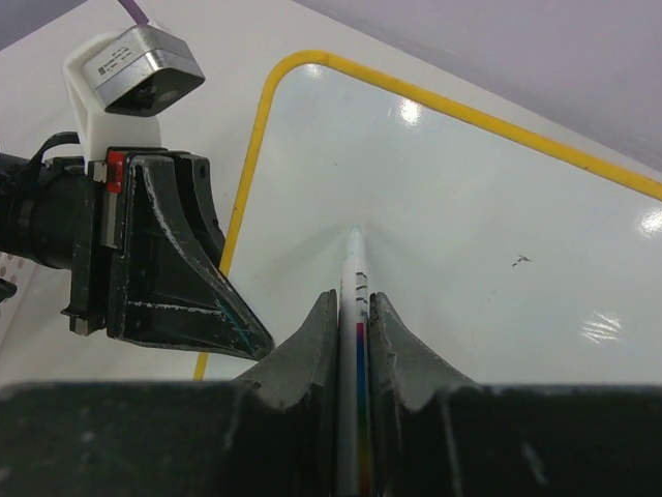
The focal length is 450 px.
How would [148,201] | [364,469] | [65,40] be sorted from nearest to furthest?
[364,469] < [148,201] < [65,40]

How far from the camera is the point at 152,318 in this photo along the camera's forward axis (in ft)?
0.801

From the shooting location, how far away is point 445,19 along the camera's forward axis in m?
0.521

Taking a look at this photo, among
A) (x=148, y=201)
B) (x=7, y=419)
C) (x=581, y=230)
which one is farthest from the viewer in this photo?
(x=148, y=201)

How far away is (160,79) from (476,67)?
44.1cm

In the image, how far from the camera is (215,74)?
535 mm

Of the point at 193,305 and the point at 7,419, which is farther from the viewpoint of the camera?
the point at 193,305

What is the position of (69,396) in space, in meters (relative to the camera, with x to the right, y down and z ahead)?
(-0.020, 0.011, 0.035)

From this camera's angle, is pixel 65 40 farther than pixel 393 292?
Yes

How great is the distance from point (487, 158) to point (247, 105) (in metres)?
0.385

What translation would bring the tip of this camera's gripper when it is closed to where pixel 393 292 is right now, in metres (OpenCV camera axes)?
(0.022, 0.004, 0.064)

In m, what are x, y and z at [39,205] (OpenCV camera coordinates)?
(-0.154, -0.023, 0.246)

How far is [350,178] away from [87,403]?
181 millimetres

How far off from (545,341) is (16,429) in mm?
200

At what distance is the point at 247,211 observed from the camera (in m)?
0.232

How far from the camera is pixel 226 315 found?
9.50 inches

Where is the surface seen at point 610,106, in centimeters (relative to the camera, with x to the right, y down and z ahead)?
(31.8, -16.2, 48.6)

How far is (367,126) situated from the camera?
0.653ft

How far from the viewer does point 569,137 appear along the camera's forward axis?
51.7 centimetres

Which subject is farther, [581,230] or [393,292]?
[393,292]

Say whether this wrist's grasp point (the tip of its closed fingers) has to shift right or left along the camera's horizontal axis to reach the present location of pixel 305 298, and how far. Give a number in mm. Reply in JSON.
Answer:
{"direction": "left", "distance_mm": 21}

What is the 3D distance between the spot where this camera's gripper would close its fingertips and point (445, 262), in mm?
69

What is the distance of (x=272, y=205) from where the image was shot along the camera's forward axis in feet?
0.745

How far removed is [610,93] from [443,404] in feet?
1.857

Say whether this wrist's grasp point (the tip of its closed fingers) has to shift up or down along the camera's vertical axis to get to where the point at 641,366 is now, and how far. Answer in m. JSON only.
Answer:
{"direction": "down", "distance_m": 0.033}

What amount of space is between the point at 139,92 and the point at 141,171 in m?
0.038

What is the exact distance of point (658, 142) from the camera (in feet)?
1.591
